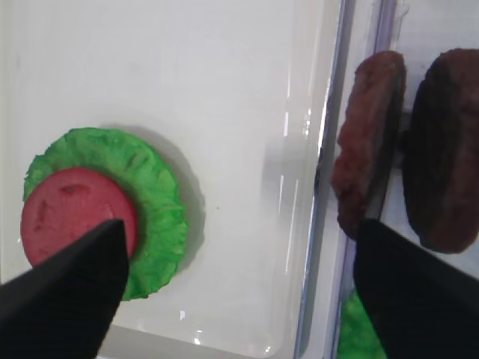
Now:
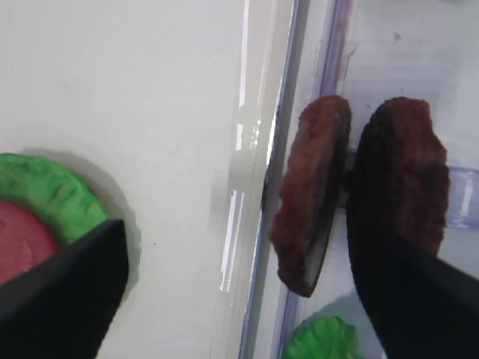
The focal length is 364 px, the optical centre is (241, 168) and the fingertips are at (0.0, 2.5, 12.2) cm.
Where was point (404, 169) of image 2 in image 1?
[461, 110]
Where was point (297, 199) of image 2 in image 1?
[356, 144]
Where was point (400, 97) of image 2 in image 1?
[455, 49]
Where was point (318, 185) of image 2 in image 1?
[376, 131]
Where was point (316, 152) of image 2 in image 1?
[373, 100]
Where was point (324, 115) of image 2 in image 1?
[380, 66]
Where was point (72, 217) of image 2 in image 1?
[145, 182]
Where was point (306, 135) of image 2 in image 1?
[363, 86]
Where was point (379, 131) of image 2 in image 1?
[435, 84]
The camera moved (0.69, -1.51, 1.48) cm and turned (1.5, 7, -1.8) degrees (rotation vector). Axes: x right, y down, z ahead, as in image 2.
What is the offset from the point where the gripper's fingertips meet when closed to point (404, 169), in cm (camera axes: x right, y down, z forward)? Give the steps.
Match in image 1: (461, 110)
Lens distortion: small
Without the rotation = (461, 110) rotated by (-1.5, -7, 1.8) degrees = (405, 129)
Shift in y = 129 - 169 = -40 px
Pixels from centre = 129 - 168 = -39 px
Depth = (focal length × move down - pixels from centre × move ahead) / shift = (364 × (-1.51) - (-39) × 1.48) / (-40) = (-549.64 - (-57.72)) / (-40) = -491.92 / (-40) = 12.3 cm
Right of the camera = (x - centre x) × depth / focal length = (404 - 241) × 12.3 / 364 = 5.5 cm
Down from the camera = (y - centre y) × depth / focal length = (169 - 168) × 12.3 / 364 = 0.0 cm
From the fingertips = (right, down, depth) - fingertips = (5.5, 0.0, 12.3) - (0.0, 2.5, 12.2) = (5.5, -2.5, 0.1) cm
Between the fingers? no
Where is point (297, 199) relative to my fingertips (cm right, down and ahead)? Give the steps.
Match in image 1: (356, 144)
Lens distortion: small
Without the rotation = (356, 144) rotated by (-1.5, -7, 1.8) degrees = (309, 157)
Shift in y = 157 - 199 = -42 px
Pixels from centre = 157 - 168 = -11 px
Depth = (focal length × move down - pixels from centre × move ahead) / shift = (364 × (-1.51) - (-11) × 1.48) / (-42) = (-549.64 - (-16.28)) / (-42) = -533.36 / (-42) = 12.7 cm
Right of the camera = (x - centre x) × depth / focal length = (297 - 241) × 12.7 / 364 = 2.0 cm
Down from the camera = (y - centre y) × depth / focal length = (199 - 168) × 12.7 / 364 = 1.1 cm
From the fingertips = (right, down, depth) - fingertips = (2.0, 1.1, 12.7) - (0.0, 2.5, 12.2) = (2.0, -1.4, 0.5) cm
Between the fingers? maybe
